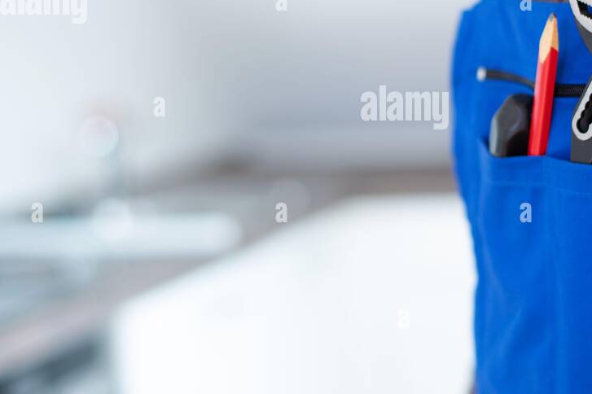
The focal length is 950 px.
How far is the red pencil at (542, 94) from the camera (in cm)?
68.4
